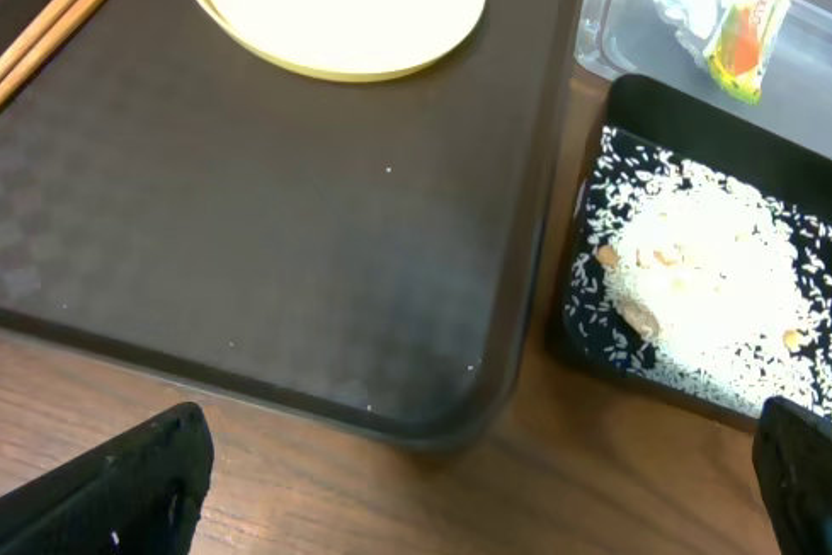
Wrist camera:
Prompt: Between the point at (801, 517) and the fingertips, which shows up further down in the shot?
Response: In the shot, the point at (801, 517) appears further down.

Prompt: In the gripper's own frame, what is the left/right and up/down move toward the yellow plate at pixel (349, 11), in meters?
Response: The in-plane displacement from the gripper axis to the yellow plate at pixel (349, 11) amounts to 0.078 meters left and 0.062 meters up.

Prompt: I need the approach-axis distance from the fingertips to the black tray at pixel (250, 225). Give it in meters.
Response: Only counting the approach direction, the black tray at pixel (250, 225) is forward of the fingertip plane by 0.183 meters.

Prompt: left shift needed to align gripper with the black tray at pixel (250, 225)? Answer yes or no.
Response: yes

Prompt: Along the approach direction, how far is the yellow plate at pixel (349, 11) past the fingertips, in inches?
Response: For the fingertips to be even with the yellow plate at pixel (349, 11), the arm must advance 11.8 inches.

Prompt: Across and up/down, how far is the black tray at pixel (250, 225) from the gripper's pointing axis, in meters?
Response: The sideways and vertical offset from the gripper's axis to the black tray at pixel (250, 225) is 0.112 meters left and 0.035 meters down.

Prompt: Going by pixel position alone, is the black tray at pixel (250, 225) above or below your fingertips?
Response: The black tray at pixel (250, 225) appears above the fingertips in the frame.

